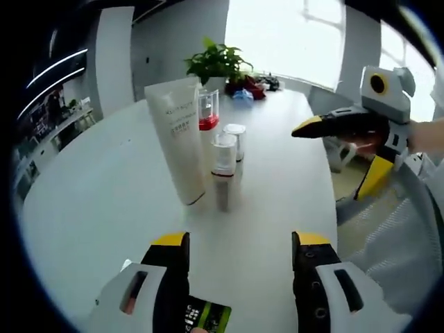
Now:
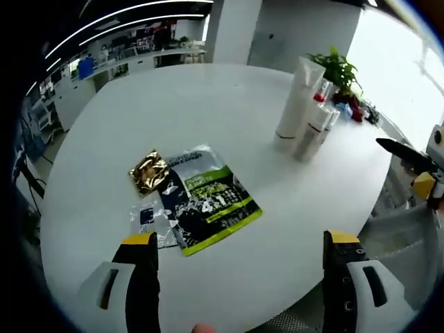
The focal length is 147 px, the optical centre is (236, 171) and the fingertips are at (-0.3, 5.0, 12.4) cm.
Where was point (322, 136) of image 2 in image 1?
[237, 174]
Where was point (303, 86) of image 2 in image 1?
[174, 131]
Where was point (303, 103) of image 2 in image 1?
[191, 154]
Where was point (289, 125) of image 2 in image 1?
[189, 189]
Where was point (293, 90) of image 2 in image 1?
[163, 143]
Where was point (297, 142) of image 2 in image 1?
[212, 198]
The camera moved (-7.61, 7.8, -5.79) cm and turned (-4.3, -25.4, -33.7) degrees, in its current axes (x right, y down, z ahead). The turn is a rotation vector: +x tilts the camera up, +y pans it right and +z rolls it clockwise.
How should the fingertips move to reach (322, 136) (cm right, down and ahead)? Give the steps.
In image 1: (237, 174)
Lens distortion: too large to triangulate
Estimated depth ≈ 24.2 cm
Right of the camera ≈ 16.4 cm
Down from the camera ≈ -6.6 cm
Offset = (right, down, depth) − fingertips = (16.4, -6.6, 24.2) − (-0.3, 5.0, 12.4) = (16.7, -11.6, 11.8) cm
Would the fingertips close on that exact spot? no
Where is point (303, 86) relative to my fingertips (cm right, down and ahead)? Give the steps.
In image 1: (174, 131)
Lens distortion: too large to triangulate
Estimated depth ≈ 18.3 cm
Right of the camera ≈ 10.4 cm
Down from the camera ≈ -13.1 cm
Offset = (right, down, depth) − fingertips = (10.4, -13.1, 18.3) − (-0.3, 5.0, 12.4) = (10.7, -18.1, 5.9) cm
Would the fingertips close on that exact spot? no
